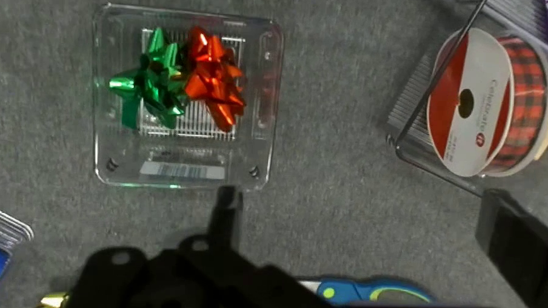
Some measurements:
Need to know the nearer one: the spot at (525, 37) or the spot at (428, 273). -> The spot at (525, 37).
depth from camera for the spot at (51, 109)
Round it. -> It's roughly 31 centimeters from the lens.
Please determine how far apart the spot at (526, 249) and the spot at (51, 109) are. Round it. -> I get 30 centimeters.
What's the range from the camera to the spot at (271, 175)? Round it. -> It's roughly 35 centimeters from the lens.
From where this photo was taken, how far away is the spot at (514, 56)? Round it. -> 26 centimeters.
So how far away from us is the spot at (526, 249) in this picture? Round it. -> 13 centimeters.
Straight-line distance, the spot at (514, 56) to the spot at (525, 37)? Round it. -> Around 3 centimeters, point to point.
